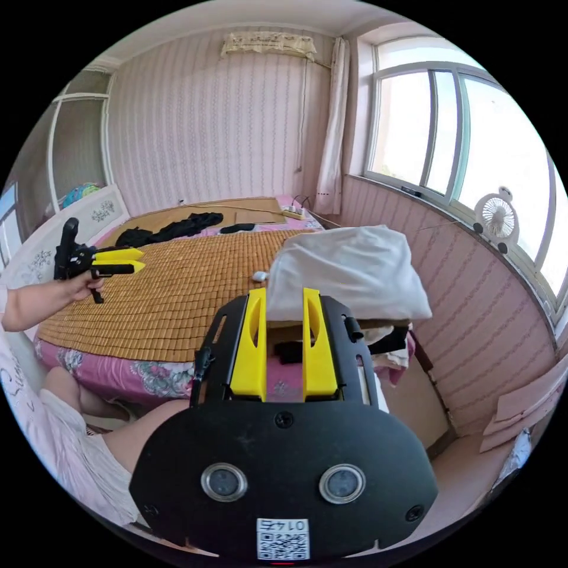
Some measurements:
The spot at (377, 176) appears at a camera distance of one hundred forty centimetres.
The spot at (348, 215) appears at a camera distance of one hundred seventy-nine centimetres.
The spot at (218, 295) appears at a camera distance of sixty-six centimetres.
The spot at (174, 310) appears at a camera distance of fifty-seven centimetres.
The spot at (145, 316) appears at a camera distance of fifty-three centimetres.
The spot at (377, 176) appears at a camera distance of one hundred thirty-nine centimetres.
